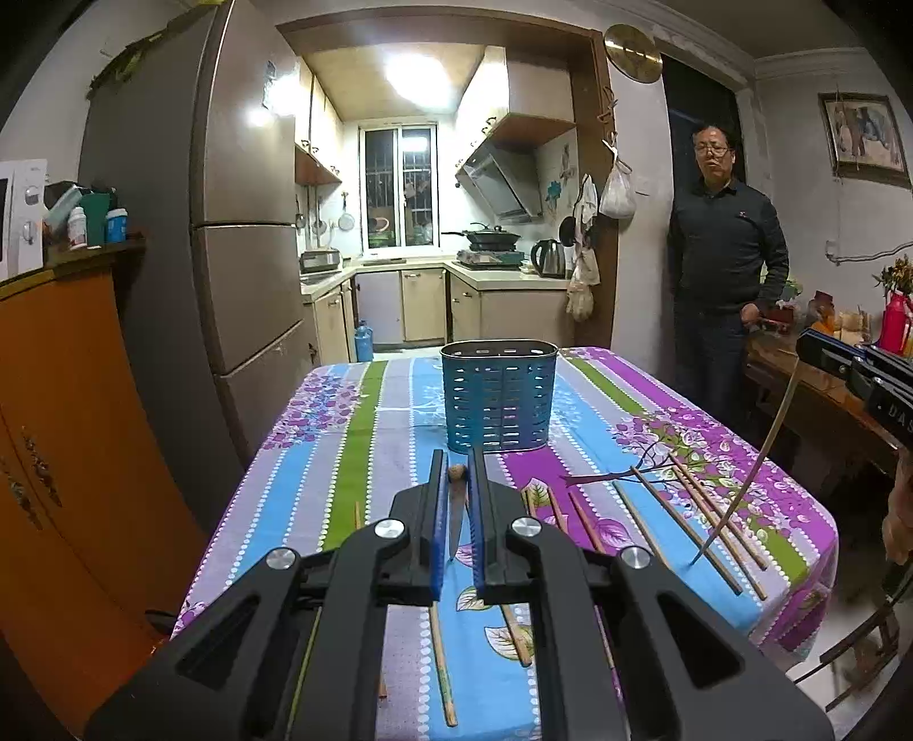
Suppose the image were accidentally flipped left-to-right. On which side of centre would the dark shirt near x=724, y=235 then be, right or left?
Left.
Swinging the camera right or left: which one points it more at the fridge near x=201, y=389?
Left.
